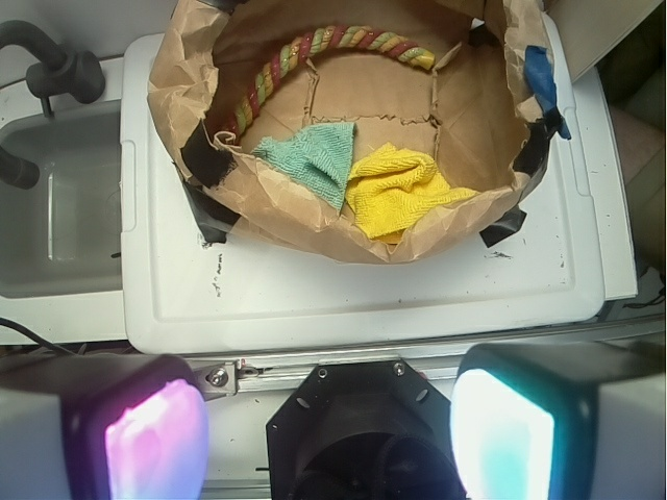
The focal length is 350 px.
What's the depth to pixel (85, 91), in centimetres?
30 centimetres.
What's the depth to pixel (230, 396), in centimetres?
28 centimetres.
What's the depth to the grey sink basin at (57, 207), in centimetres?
31 centimetres.
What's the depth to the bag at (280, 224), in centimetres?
18 centimetres.
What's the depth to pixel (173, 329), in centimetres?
29 centimetres.
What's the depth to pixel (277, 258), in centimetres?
29 centimetres.
